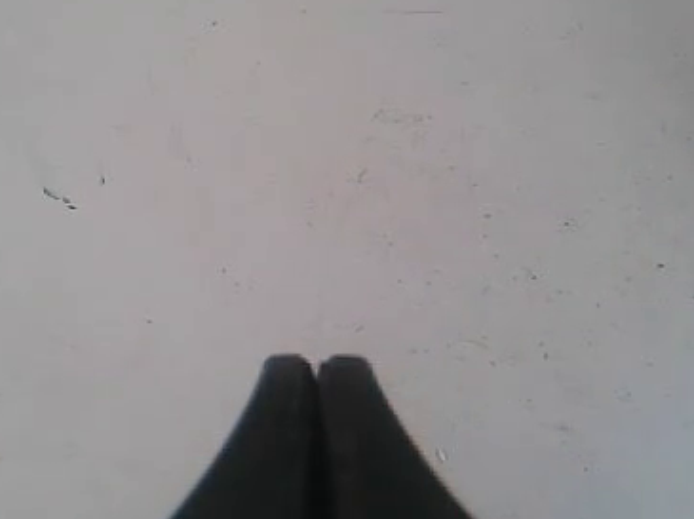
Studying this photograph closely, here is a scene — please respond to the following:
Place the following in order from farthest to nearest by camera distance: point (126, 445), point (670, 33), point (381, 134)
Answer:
1. point (670, 33)
2. point (381, 134)
3. point (126, 445)

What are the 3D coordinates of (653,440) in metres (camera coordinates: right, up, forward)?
(0.084, -0.049, 0.270)

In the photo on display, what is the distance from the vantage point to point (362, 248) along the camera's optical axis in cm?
29.6

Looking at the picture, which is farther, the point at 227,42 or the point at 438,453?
the point at 227,42

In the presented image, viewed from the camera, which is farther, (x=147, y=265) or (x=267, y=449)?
(x=147, y=265)

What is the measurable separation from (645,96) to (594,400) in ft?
0.556

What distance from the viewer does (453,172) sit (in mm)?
333

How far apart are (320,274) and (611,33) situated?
219mm

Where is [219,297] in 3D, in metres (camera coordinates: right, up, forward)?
(-0.037, -0.011, 0.270)

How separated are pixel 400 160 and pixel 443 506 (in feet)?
0.838

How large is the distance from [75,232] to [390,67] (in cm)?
15.3

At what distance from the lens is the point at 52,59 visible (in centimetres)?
33.0

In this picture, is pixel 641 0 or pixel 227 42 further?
pixel 641 0

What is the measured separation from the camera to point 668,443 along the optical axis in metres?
0.271

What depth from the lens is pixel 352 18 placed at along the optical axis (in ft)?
1.282

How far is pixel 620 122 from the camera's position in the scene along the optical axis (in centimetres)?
37.7

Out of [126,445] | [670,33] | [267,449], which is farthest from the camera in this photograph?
[670,33]

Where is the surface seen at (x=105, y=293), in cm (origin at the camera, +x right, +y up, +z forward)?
(-6.8, -1.0, 26.2)

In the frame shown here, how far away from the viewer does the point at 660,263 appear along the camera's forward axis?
1.059ft

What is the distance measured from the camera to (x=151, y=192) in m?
0.293

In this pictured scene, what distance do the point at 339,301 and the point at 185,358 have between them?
0.167 ft

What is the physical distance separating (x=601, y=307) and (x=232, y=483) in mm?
234

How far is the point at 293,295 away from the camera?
277mm
